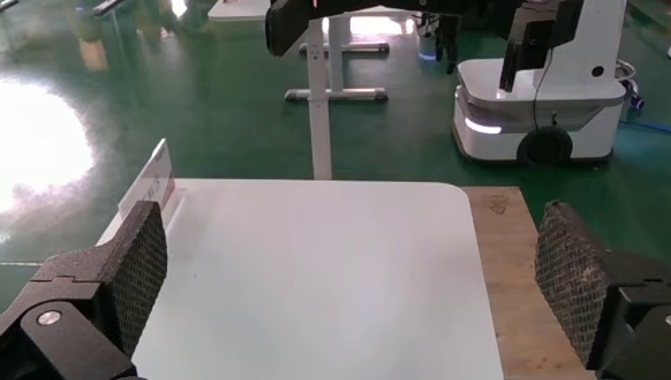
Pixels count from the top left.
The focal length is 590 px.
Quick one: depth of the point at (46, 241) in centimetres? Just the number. 212.3
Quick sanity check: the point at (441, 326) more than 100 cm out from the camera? no
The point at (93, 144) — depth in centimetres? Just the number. 267.2
